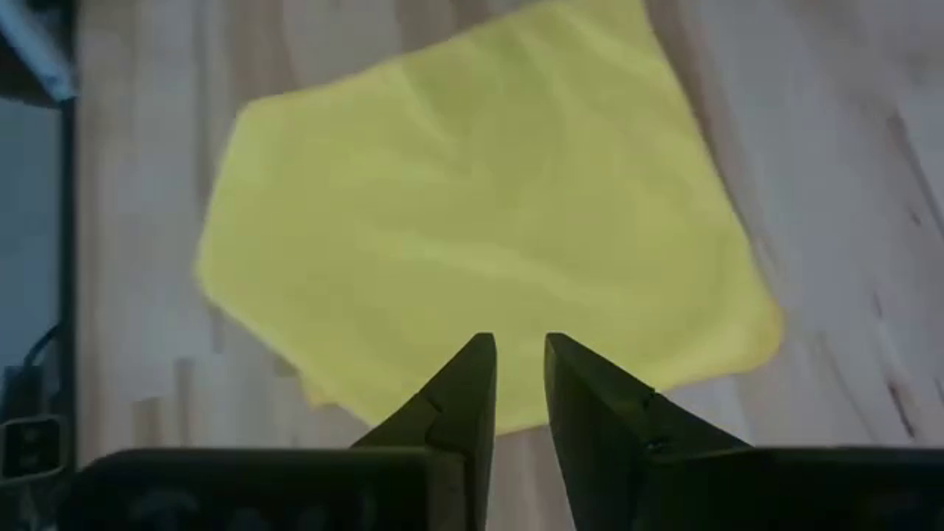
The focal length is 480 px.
The yellow towel near [466, 192] sits 24.7 cm from the gripper's fingertips.
